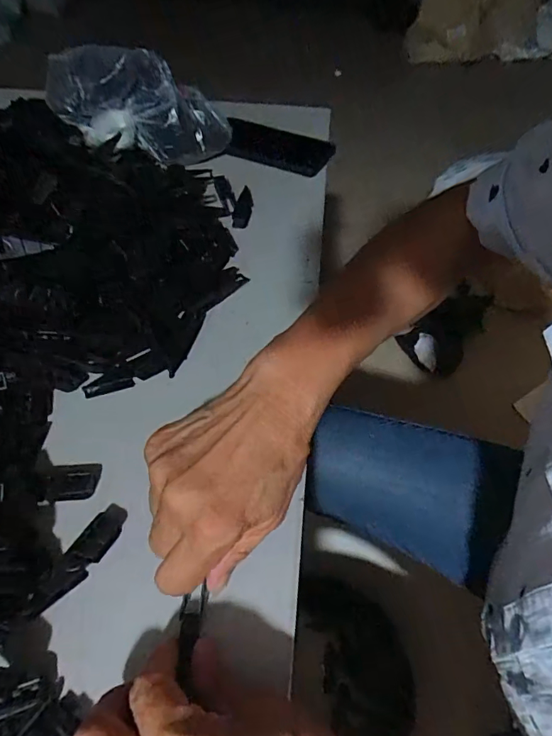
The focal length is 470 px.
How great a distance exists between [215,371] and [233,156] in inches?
12.53

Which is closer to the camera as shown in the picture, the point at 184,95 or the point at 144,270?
the point at 144,270

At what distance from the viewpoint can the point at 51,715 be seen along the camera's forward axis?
9.01 inches

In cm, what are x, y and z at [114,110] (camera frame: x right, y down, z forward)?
(-17.6, -28.1, 51.5)

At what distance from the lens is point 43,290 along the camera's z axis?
1.156 ft

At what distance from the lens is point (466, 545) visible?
422 mm

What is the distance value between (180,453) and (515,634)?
227 millimetres

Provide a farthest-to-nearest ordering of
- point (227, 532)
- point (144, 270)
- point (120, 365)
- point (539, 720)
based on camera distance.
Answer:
point (144, 270), point (120, 365), point (539, 720), point (227, 532)

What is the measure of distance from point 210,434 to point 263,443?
0.03 m

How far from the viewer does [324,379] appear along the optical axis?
0.27 m

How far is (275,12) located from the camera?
0.38 m

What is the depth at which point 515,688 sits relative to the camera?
0.30m

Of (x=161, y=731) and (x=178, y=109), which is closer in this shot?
(x=161, y=731)

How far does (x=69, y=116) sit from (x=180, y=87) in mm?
126

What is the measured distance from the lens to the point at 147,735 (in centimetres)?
18.7

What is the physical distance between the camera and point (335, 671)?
70.4cm

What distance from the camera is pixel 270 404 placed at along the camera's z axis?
256mm

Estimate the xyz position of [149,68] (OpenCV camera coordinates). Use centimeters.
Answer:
(-13.5, -31.9, 50.3)

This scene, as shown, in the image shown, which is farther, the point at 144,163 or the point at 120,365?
the point at 144,163

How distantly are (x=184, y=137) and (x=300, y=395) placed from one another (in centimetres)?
42.1

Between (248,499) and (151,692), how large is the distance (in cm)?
8.8

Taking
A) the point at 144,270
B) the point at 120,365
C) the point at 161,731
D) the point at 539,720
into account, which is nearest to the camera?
the point at 161,731

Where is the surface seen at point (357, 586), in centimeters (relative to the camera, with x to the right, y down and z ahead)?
(13.8, 37.0, 79.9)
